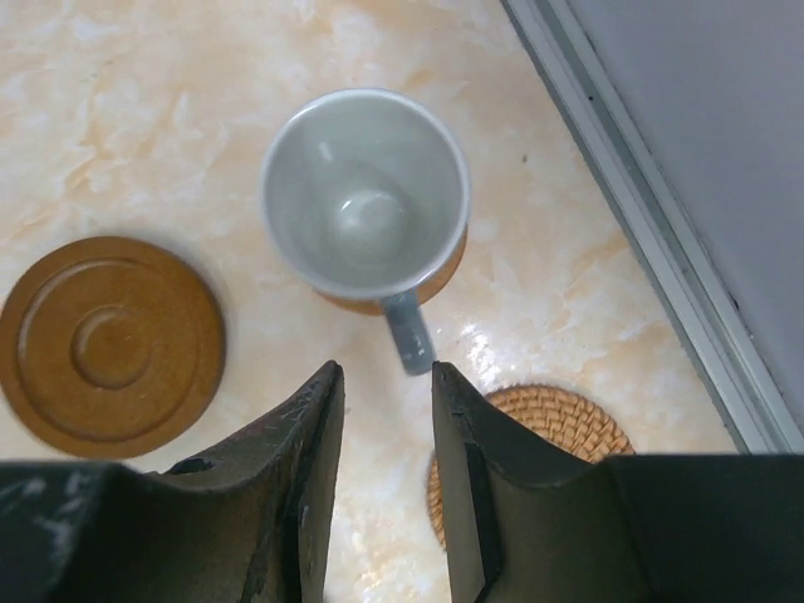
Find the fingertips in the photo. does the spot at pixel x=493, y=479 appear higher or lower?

Lower.

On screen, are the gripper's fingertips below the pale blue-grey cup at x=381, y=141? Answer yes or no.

Yes.

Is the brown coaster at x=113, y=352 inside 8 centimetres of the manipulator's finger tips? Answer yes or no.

No.

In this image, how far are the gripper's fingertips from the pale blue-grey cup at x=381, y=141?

8.4 centimetres.

